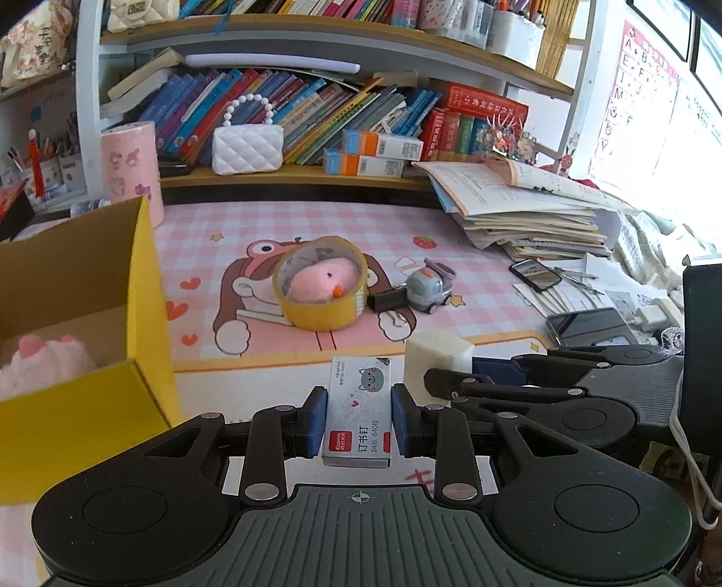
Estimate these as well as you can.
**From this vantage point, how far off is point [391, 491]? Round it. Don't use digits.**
six centimetres

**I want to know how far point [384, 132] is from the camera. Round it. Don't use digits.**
fifty-nine centimetres

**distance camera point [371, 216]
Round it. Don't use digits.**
fifty-five centimetres

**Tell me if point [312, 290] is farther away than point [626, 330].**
no

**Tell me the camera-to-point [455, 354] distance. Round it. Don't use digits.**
twenty-one centimetres

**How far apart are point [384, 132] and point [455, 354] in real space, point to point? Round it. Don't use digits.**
fifty-four centimetres

